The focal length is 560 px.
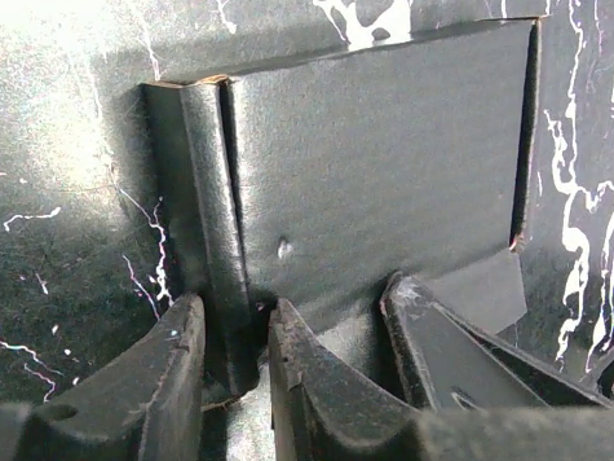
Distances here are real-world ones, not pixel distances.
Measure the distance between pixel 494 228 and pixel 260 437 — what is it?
107 millimetres

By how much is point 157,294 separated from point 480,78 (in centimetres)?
11.5

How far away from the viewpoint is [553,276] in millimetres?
298

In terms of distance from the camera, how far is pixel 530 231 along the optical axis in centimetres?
27.1

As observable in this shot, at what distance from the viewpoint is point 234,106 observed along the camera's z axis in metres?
0.12

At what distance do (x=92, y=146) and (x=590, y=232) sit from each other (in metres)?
0.27

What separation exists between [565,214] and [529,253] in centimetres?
3.1

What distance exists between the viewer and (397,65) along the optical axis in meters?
0.15

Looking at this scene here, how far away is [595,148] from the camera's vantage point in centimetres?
29.0

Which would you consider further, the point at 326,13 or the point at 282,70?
the point at 326,13

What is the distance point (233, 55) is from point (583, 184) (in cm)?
21.4

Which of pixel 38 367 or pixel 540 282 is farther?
pixel 540 282

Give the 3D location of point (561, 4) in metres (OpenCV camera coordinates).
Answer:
(0.102, -0.091, 0.238)

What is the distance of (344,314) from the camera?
0.17 m

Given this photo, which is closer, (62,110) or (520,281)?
(62,110)

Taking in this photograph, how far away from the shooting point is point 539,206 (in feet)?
0.89

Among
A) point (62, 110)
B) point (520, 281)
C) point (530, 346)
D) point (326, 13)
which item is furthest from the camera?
point (530, 346)

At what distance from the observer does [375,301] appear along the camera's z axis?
17.2 centimetres

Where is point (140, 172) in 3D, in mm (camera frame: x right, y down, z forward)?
(-43, -15, 139)

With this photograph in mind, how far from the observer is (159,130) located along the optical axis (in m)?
0.13

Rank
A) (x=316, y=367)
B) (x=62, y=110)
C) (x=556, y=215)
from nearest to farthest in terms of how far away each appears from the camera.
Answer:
(x=316, y=367) → (x=62, y=110) → (x=556, y=215)

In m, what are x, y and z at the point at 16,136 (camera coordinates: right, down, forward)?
(-0.065, -0.021, 0.118)

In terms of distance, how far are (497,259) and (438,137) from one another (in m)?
0.06
